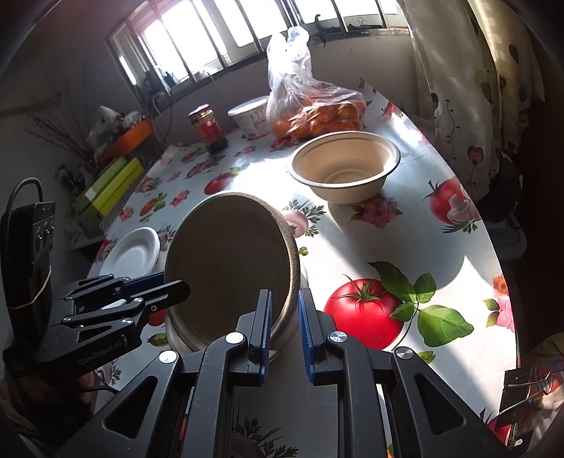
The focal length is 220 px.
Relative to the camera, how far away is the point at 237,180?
1.267 ft

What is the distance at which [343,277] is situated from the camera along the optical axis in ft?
0.63

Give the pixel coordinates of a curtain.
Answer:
[469,88]

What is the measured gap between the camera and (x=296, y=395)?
5.35 inches

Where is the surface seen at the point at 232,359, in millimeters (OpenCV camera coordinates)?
(-19, 45, 71)

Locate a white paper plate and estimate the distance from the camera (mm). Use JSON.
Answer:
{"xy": [134, 254], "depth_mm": 335}

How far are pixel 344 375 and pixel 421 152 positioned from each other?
31.0 centimetres

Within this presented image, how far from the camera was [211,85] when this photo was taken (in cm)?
61.2

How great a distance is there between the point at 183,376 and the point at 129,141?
0.92 meters

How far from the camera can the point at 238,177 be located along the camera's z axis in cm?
39.4

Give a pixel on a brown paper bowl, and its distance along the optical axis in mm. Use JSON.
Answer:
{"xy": [229, 264], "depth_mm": 196}

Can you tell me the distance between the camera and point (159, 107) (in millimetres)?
684

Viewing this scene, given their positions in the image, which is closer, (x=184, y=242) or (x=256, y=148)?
(x=184, y=242)

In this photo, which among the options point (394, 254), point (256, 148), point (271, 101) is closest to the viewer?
point (394, 254)

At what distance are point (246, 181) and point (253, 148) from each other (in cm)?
15.0

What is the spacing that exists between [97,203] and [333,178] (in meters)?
0.74

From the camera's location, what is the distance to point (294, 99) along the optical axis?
15.27 inches

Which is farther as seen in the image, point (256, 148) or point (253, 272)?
point (256, 148)

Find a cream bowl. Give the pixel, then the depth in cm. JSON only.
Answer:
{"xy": [345, 166], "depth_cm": 27.8}

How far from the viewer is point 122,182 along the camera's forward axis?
0.63m

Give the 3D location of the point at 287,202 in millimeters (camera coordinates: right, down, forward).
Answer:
(7, -50, 291)
